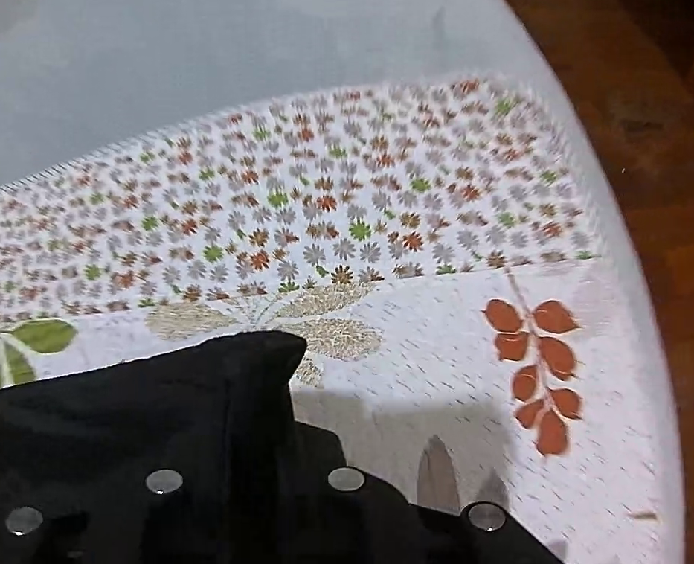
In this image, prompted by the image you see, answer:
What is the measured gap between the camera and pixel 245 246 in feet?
0.996

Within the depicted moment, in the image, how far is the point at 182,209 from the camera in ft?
1.056

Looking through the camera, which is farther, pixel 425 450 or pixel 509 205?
pixel 509 205

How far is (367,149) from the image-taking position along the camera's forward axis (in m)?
0.327

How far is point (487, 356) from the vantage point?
0.262m

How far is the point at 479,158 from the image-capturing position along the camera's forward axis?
31.6cm

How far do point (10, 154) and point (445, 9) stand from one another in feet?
1.646

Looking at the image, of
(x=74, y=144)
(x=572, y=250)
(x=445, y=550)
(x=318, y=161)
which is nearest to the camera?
(x=445, y=550)

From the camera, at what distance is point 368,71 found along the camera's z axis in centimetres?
36.7

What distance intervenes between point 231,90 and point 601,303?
34.3cm

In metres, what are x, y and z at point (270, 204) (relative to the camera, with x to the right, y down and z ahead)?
(-0.053, -0.055, 0.316)

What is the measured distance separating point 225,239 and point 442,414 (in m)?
0.184

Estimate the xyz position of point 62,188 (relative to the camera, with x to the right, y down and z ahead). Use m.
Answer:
(-0.257, -0.087, 0.352)

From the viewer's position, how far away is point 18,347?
292 millimetres

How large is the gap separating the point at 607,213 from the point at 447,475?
0.215 metres

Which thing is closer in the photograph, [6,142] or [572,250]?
[572,250]

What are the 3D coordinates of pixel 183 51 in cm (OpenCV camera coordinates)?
(-16.1, -24.2, 40.9)

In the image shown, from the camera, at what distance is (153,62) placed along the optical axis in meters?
0.409

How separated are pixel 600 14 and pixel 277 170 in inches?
54.14

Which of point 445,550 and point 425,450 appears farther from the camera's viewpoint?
point 425,450

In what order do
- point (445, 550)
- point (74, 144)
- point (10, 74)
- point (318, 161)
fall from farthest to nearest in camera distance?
1. point (10, 74)
2. point (74, 144)
3. point (318, 161)
4. point (445, 550)

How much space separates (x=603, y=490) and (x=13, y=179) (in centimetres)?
57.1

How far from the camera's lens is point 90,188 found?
1.128 feet
